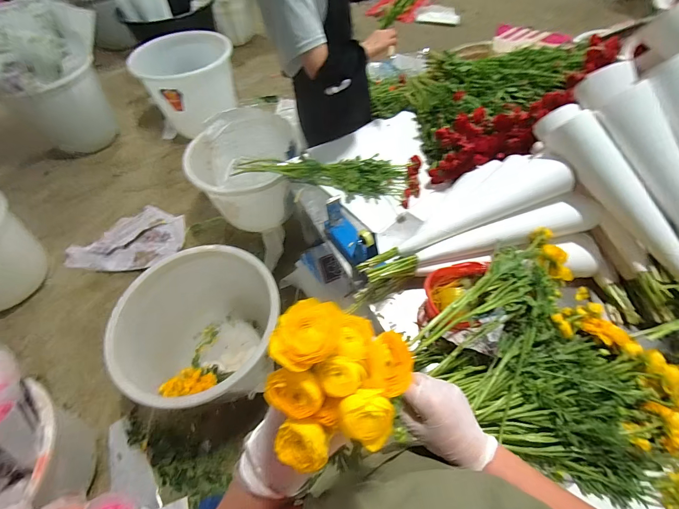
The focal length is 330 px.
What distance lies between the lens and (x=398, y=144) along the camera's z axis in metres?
1.083

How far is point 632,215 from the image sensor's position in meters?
0.683

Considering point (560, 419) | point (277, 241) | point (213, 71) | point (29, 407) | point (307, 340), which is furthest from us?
point (213, 71)

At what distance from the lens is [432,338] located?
2.156 ft

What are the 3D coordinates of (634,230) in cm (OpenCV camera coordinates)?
(62.1, -5.0, 69.4)

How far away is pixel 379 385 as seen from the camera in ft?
0.636

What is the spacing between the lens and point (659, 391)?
0.586m

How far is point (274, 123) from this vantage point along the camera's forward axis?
5.974 ft

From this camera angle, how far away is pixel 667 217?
0.677m

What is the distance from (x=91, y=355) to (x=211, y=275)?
80.7cm

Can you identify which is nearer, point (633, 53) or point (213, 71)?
point (633, 53)

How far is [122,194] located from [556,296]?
2.506 m

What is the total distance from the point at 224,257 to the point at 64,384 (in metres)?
0.959

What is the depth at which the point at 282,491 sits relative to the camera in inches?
9.71

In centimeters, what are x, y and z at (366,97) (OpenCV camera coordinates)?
(8.8, -51.4, 107.9)

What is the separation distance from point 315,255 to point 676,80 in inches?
42.70

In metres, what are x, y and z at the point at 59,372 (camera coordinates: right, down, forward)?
(-1.247, 0.526, 1.470)

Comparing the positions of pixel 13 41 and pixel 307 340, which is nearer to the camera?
pixel 307 340

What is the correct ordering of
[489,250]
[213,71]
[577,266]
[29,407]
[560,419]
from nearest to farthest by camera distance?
[560,419]
[489,250]
[577,266]
[29,407]
[213,71]

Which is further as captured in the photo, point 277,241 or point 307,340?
point 277,241

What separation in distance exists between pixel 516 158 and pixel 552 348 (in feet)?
1.561

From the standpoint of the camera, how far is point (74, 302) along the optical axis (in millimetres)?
1749

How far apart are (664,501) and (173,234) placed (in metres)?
2.116
